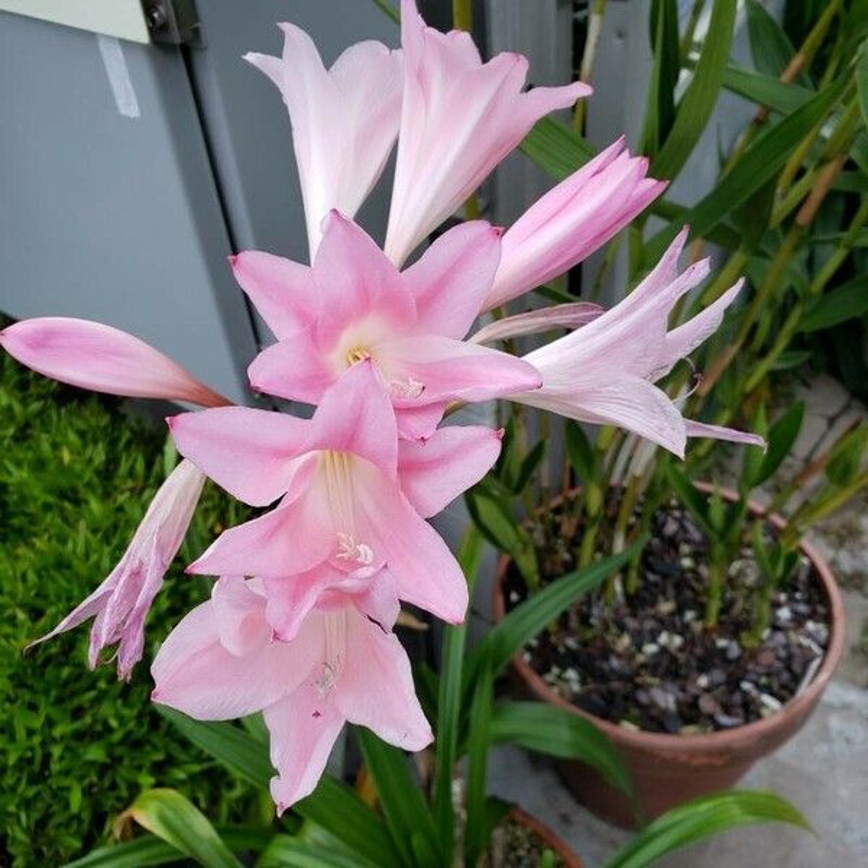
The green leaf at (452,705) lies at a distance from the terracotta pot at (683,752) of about twenty-one centimetres.
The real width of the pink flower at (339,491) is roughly ten centimetres.
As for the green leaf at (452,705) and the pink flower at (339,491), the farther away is the green leaf.
